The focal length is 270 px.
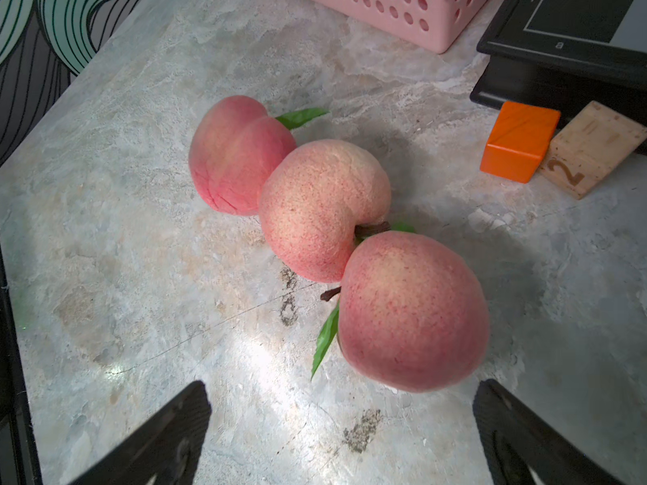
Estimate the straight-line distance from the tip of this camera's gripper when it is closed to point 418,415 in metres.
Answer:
0.088

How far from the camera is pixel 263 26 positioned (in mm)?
297

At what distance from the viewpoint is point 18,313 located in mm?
329

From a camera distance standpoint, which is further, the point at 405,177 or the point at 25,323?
the point at 25,323

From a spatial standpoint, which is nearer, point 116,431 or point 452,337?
point 452,337

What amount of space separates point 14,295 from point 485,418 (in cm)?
48.7

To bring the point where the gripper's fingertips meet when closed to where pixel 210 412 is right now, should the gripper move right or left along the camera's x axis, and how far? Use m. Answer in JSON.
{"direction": "left", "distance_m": 0.047}

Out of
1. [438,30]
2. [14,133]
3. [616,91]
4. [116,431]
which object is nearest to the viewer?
[616,91]

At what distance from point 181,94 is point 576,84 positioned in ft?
1.177

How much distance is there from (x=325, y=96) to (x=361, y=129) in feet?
0.165

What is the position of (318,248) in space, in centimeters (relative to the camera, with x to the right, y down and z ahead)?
(-0.2, 0.3, 14.0)

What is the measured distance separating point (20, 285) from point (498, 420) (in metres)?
0.486

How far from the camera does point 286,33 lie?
0.281 m

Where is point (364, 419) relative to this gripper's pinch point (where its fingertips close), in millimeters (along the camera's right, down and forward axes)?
(20, 50, 69)

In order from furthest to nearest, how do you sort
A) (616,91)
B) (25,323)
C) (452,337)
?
(25,323) > (616,91) > (452,337)

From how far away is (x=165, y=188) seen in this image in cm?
29.0

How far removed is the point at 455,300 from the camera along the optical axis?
107 mm

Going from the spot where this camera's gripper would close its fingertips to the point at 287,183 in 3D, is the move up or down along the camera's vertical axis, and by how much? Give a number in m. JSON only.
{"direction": "up", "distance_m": 0.079}

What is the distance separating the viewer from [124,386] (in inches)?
9.56

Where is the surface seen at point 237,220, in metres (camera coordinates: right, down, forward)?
(-0.075, -0.018, 0.243)

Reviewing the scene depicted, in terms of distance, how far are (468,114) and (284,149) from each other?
0.132 m

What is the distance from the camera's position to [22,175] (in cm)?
41.0

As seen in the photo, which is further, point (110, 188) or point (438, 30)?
point (110, 188)

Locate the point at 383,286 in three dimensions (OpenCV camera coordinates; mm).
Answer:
(25, 17, 110)

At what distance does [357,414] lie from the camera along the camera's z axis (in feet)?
0.547

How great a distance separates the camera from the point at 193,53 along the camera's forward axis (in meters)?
0.333

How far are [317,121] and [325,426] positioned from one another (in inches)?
8.52
